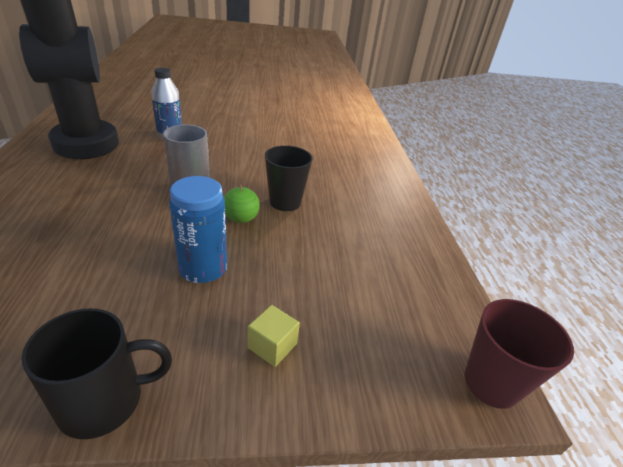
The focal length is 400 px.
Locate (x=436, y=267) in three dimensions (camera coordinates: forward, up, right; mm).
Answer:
(634, -54, 199)

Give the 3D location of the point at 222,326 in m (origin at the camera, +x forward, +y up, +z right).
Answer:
(0.501, -0.117, -0.112)

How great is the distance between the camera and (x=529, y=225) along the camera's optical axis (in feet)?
7.748

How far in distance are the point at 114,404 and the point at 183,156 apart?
1.337 ft

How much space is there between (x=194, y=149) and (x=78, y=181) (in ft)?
0.787

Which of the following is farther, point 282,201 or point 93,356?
point 282,201

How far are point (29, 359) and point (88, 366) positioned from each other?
88 millimetres

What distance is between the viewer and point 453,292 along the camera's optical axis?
59.3cm

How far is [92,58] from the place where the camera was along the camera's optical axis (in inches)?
27.71

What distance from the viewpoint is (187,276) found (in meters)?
0.544

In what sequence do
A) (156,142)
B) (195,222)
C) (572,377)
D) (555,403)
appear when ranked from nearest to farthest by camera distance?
1. (195,222)
2. (156,142)
3. (555,403)
4. (572,377)

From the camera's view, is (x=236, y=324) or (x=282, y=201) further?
(x=282, y=201)

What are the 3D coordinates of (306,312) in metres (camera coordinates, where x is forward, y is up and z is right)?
(0.533, -0.106, -0.007)

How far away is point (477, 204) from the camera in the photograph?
8.174 feet

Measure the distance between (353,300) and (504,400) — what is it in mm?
215

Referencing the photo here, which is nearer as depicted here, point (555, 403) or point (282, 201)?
point (282, 201)

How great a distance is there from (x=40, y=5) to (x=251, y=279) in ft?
1.788

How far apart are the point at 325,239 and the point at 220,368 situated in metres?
0.281

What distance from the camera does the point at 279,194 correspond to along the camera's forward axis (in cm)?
68.6

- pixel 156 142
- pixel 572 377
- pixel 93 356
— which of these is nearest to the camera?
pixel 93 356

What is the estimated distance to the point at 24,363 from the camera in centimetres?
33.4

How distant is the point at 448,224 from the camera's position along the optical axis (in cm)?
228.1

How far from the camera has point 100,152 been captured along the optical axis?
2.588 feet
